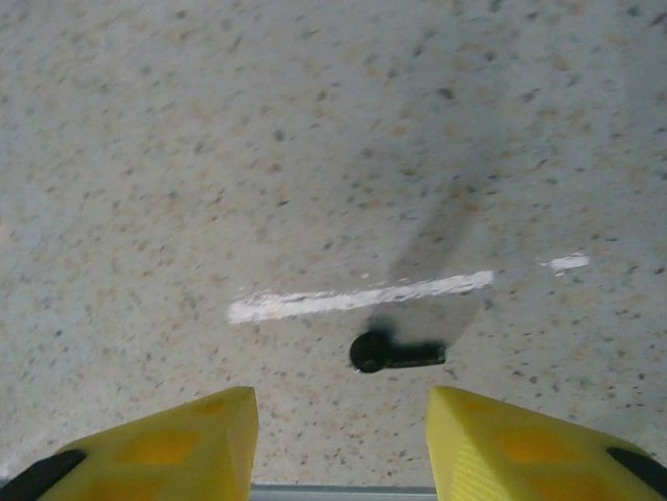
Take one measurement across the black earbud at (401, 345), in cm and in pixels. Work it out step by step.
Real span ≈ 3.2 cm
Edge pixels: (349, 352), (440, 341)
Span in pixels = √((440 - 349)² + (352 - 341)²) = 92 px
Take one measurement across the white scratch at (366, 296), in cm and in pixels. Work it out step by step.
Real span ≈ 9.6 cm
Edge pixels: (229, 311), (491, 283)
Span in pixels = √((491 - 229)² + (311 - 283)²) = 263 px
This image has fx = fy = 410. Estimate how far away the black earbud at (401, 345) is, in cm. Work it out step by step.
Distance from the camera = focal length × real span / span in pixels = 410 × 3.2 / 92 = 14.3 cm
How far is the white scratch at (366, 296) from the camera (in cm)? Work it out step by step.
Distance from the camera = focal length × real span / span in pixels = 410 × 9.6 / 263 = 15.0 cm
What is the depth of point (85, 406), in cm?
20.7
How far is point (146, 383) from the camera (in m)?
0.188
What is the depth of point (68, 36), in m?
0.129
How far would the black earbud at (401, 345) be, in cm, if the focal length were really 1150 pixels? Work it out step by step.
Distance from the camera = focal length × real span / span in pixels = 1150 × 3.2 / 92 = 40.0 cm
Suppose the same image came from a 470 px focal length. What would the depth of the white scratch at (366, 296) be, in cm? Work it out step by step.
Distance from the camera = focal length × real span / span in pixels = 470 × 9.6 / 263 = 17.2 cm
